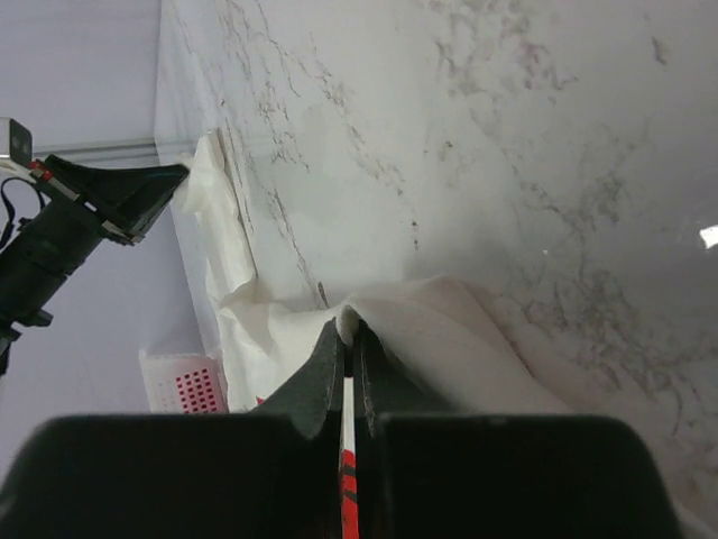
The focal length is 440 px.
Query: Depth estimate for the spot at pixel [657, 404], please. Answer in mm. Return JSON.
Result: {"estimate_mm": 82}
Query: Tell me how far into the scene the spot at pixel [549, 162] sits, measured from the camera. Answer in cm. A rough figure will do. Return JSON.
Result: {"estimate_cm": 9}
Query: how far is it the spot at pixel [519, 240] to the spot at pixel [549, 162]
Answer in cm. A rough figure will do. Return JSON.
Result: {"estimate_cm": 2}
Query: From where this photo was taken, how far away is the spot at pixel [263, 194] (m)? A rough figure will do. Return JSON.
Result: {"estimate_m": 0.28}
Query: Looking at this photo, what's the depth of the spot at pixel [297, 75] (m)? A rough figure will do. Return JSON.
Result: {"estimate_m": 0.19}
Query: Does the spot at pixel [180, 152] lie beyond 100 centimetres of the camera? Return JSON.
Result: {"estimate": false}
